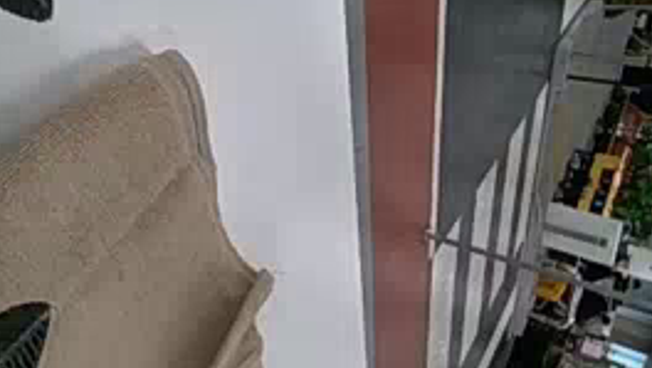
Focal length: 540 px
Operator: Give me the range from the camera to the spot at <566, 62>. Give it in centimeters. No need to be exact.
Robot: 614
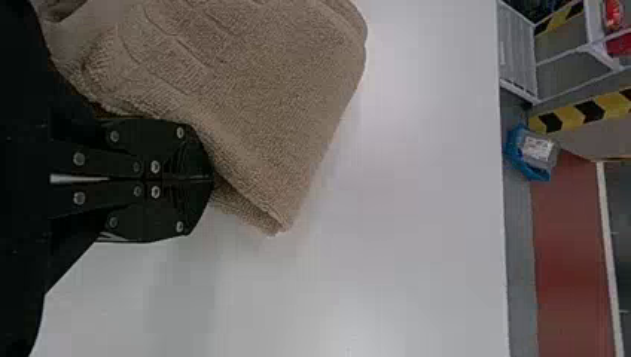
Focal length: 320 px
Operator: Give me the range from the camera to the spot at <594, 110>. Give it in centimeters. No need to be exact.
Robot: 168
